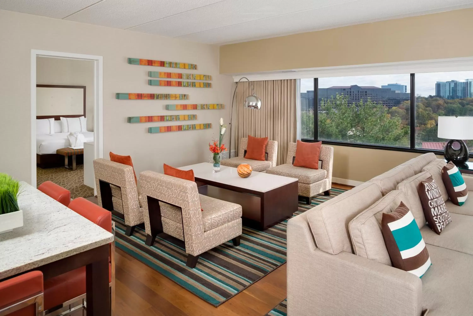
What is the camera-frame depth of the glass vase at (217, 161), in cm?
466.8
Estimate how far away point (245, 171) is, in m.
4.29
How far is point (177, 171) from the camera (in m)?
3.15
